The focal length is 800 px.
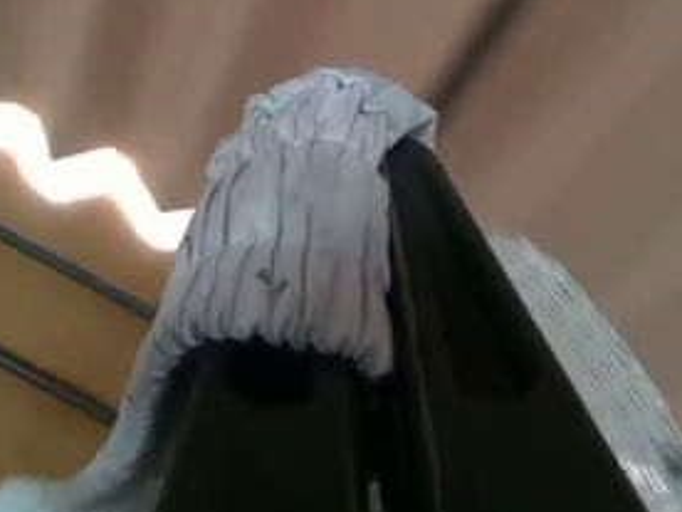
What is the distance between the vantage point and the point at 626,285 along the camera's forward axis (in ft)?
3.560

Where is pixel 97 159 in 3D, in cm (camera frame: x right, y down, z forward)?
(-33.9, -13.4, 108.6)

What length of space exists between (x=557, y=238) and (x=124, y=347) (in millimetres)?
564

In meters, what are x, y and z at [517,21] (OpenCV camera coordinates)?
(0.184, -0.246, 0.830)

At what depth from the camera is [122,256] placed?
41.07 inches

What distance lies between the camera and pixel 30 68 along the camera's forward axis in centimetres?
100.2

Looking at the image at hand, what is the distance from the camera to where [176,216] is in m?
1.116

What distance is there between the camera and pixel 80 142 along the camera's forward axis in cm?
106.8

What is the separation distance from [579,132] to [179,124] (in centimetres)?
49.6

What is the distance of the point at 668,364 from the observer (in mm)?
1149

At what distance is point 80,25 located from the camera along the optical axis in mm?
934

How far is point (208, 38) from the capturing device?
91.8 cm

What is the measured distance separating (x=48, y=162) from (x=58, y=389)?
0.333m

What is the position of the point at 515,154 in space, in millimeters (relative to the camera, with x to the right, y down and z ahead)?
(206, -122, 962)

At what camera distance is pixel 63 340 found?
3.116 feet

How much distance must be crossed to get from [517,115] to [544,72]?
0.064m

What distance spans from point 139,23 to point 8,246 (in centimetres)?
32.7

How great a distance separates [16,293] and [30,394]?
0.431 feet
